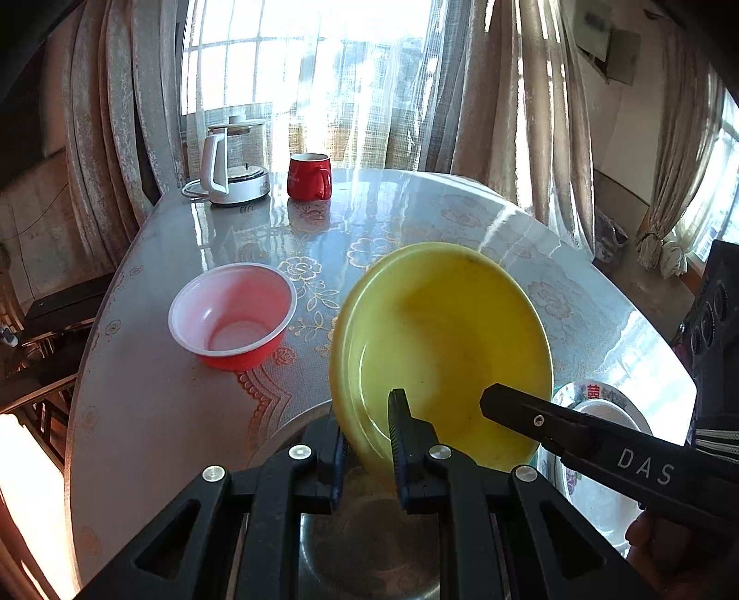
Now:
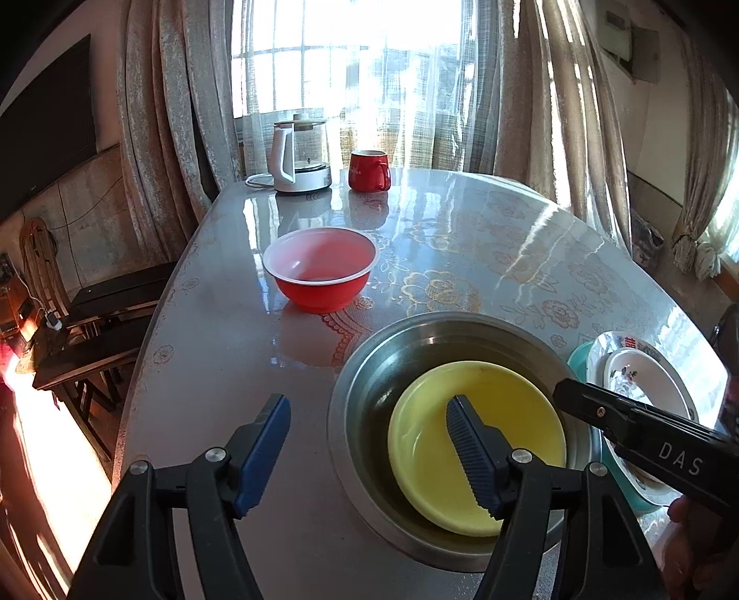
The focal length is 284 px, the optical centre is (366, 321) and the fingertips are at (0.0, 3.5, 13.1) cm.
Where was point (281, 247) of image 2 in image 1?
[191, 296]
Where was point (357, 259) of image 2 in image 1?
[273, 309]
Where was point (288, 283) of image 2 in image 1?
[194, 353]
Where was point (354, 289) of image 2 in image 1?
[268, 349]
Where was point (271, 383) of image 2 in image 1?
[187, 465]
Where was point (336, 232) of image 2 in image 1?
[254, 272]
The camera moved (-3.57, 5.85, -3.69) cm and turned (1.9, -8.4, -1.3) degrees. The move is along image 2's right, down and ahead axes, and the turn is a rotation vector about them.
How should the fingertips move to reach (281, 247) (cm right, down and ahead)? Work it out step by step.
In image 1: (191, 296)
Lens distortion: significant, but it mostly cancels in the depth
Without the rotation = (191, 296) rotated by (-1.9, 8.4, 1.3) degrees = (245, 304)
Disparity in y = 304 - 247 = 57 px
Pixels from centre = 304 - 321 = -17 px
Depth = (focal length * move down - pixels from centre * move ahead) / disparity = (284 * 5.85 - (-17) * (-3.69)) / 57 = (1661.4 - 62.73) / 57 = 1598.67 / 57 = 28.0 cm
Right of the camera ≈ -8.8 cm
Down from the camera ≈ -7.7 cm
From the fingertips = (right, down, depth) - fingertips = (-8.8, -7.7, 28.0) - (0.0, 3.5, 13.1) = (-8.8, -11.2, 14.9) cm
Between the fingers? no
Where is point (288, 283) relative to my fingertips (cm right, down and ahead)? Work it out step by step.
In image 1: (194, 353)
Lens distortion: significant, but it mostly cancels in the depth
Without the rotation = (194, 353) rotated by (-1.9, 8.4, 1.3) degrees = (245, 357)
Disparity in y = 357 - 283 = 74 px
Pixels from centre = 357 - 321 = 36 px
Depth = (focal length * move down - pixels from centre * move ahead) / disparity = (284 * 5.85 - 36 * (-3.69)) / 74 = (1661.4 - (-132.84)) / 74 = 1794.24 / 74 = 24.2 cm
Right of the camera ≈ -6.8 cm
Down from the camera ≈ -3.3 cm
From the fingertips = (right, down, depth) - fingertips = (-6.8, -3.3, 24.2) - (0.0, 3.5, 13.1) = (-6.8, -6.8, 11.1) cm
Between the fingers? no
